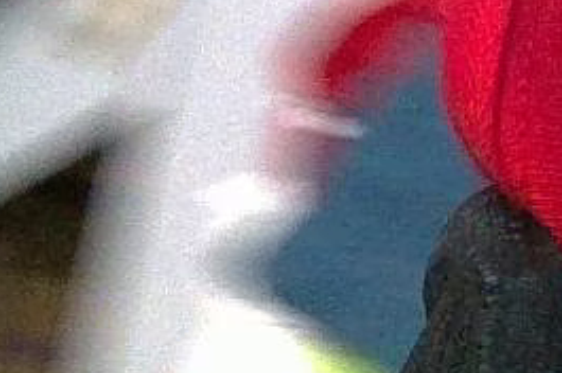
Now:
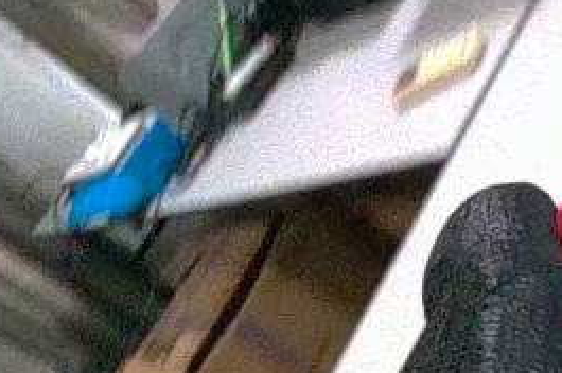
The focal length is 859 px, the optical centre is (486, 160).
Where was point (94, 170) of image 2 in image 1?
out of view
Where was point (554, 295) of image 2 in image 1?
on the gripper
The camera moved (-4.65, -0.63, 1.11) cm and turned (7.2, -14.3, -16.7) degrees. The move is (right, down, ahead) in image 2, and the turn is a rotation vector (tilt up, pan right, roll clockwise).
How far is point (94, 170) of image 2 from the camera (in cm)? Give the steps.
Same point in image 1: out of view, so can't triangulate
Depth by eye ~ 131.8 cm
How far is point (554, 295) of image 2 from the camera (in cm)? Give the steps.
Same point in image 1: it moves with the camera, so can't triangulate
Depth by eye ~ 7.2 cm
